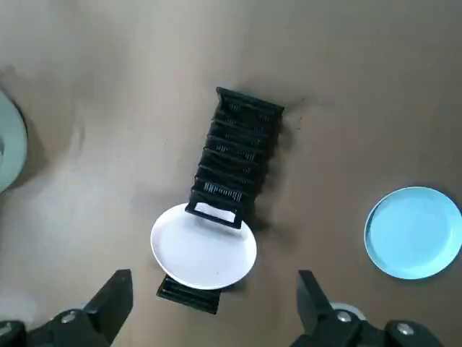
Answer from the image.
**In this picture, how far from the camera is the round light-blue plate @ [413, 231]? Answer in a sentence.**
The distance from the camera to the round light-blue plate @ [413, 231] is 0.549 m.

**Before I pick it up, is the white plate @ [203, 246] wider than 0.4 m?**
no

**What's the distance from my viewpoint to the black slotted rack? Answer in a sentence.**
From where the picture was taken, the black slotted rack is about 0.514 m away.

